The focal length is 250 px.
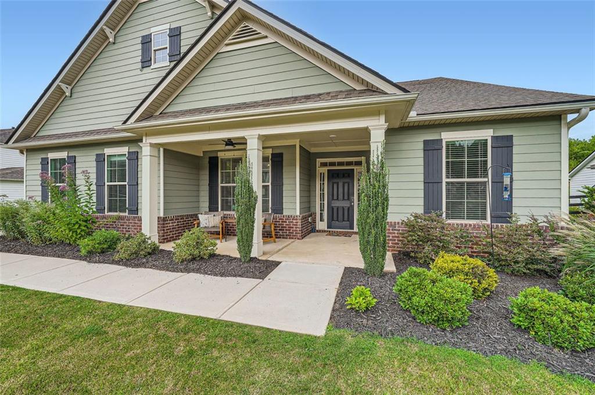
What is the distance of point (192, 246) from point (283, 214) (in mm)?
3142

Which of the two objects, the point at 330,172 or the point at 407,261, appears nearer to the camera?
the point at 407,261

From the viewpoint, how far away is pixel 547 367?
7.38 ft

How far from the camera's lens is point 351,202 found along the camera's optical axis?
8688mm

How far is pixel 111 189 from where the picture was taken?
8078mm

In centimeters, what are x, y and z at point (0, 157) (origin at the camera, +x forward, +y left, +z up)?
(1684, 1965, 264)

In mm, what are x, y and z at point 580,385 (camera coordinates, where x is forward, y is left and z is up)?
(2018, -2248, -1496)

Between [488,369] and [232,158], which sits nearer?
[488,369]

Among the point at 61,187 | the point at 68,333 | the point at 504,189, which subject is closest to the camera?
the point at 68,333

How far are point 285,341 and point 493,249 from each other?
4342 millimetres

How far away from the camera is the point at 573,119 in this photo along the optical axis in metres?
4.93

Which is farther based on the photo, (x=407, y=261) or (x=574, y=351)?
(x=407, y=261)

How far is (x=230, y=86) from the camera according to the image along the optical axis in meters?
6.09

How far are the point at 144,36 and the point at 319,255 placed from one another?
8597mm

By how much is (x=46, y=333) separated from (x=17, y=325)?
55cm

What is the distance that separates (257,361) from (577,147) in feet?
148

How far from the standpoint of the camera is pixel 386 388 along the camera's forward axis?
2.01m

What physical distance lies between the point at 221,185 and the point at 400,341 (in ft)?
23.5

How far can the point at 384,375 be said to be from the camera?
7.04 feet

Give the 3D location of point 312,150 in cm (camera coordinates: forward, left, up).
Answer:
(891, -52, 164)

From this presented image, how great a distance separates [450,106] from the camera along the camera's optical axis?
5.60 m

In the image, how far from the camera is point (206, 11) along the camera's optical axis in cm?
736

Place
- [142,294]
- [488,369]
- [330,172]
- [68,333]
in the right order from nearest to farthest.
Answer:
1. [488,369]
2. [68,333]
3. [142,294]
4. [330,172]
